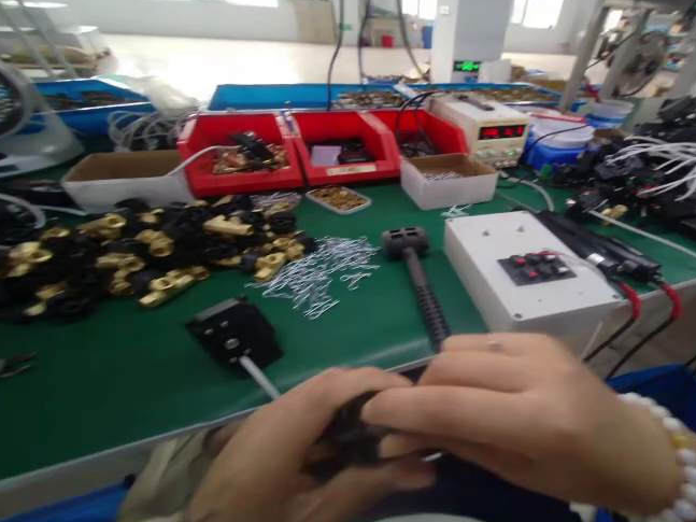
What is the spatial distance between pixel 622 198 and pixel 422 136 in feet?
1.48

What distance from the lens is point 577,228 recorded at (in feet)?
1.44

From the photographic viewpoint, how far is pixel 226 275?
18.34 inches

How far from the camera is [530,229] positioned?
1.243ft

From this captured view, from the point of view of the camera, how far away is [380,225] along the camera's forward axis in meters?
0.53

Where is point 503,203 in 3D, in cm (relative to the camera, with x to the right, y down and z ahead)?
(26.6, -13.1, 53.7)

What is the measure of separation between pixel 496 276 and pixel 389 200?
32.9 cm

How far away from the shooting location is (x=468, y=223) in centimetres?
40.5

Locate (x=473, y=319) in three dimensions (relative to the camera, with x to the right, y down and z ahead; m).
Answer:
(0.152, 0.095, 0.404)

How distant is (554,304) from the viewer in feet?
0.94

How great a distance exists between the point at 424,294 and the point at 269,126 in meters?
0.60

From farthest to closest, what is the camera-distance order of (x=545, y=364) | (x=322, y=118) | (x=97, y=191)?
(x=322, y=118) > (x=97, y=191) > (x=545, y=364)

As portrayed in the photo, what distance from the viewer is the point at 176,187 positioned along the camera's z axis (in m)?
0.58

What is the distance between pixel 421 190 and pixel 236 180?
0.30 meters

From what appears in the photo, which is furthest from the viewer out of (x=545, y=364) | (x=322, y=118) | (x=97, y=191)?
(x=322, y=118)

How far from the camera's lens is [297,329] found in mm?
397

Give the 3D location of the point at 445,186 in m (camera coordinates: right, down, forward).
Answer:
(0.154, -0.159, 0.515)

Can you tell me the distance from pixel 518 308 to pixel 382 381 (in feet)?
0.61

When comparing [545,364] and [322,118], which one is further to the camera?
[322,118]

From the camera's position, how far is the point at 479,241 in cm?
37.2

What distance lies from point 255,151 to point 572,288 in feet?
1.99
